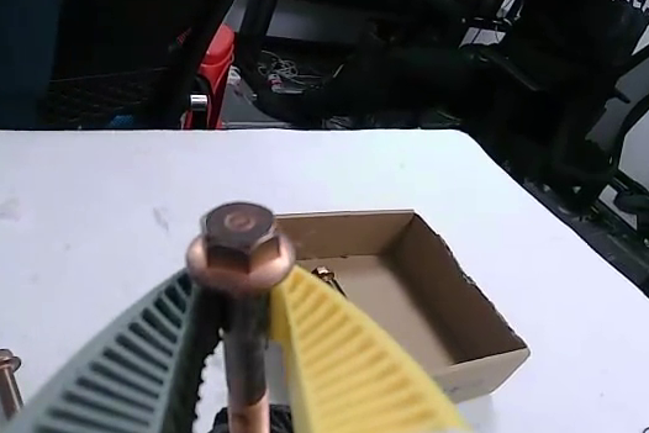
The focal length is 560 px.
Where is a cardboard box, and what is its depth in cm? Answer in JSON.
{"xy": [396, 269], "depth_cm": 48.8}
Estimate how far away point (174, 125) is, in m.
0.845
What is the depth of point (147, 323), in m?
0.103
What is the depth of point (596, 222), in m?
2.220
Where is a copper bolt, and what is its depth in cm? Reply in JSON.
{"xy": [1, 363], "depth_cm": 29.6}
